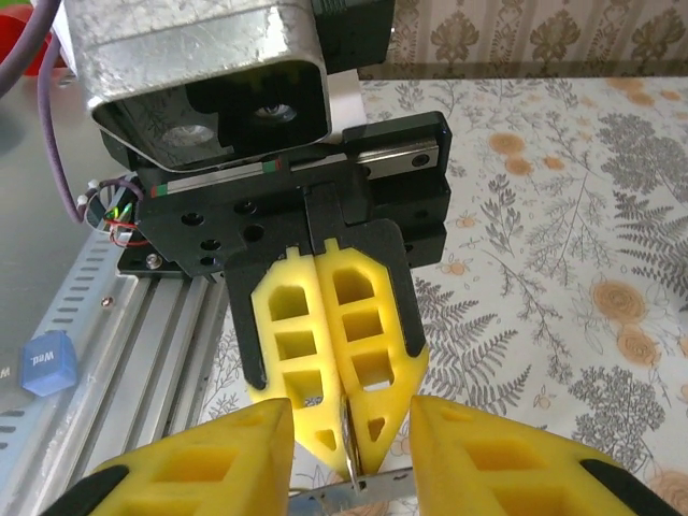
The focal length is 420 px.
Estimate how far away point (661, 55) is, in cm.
60.9
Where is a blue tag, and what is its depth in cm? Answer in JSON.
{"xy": [48, 357], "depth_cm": 29.9}
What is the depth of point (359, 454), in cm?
11.1
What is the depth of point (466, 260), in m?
0.37
